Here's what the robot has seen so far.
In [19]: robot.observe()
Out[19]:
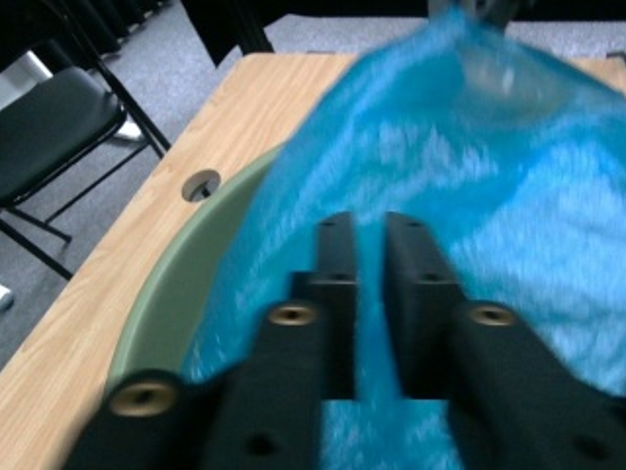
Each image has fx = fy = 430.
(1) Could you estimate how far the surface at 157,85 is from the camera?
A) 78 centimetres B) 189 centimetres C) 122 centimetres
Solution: B
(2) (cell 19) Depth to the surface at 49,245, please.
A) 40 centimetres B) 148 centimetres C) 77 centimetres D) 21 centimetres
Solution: B
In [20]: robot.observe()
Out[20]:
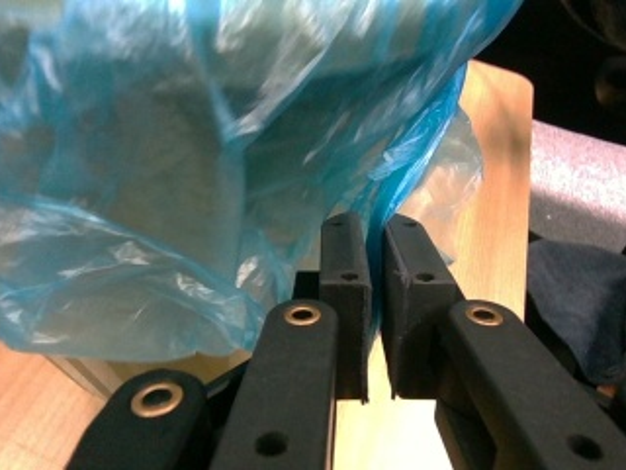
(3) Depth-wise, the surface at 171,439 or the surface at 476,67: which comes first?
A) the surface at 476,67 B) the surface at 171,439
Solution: B
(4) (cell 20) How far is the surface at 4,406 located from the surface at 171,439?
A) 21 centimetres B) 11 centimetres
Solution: A
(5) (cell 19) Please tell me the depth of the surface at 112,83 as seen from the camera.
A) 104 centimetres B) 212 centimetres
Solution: A
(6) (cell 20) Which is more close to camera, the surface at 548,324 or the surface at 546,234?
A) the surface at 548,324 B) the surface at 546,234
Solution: A
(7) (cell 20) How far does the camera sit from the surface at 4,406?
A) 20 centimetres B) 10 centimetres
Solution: A
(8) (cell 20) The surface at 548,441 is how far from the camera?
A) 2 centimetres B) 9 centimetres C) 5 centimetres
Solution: C
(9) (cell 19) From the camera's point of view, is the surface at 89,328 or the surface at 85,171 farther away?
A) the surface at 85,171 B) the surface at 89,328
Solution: A
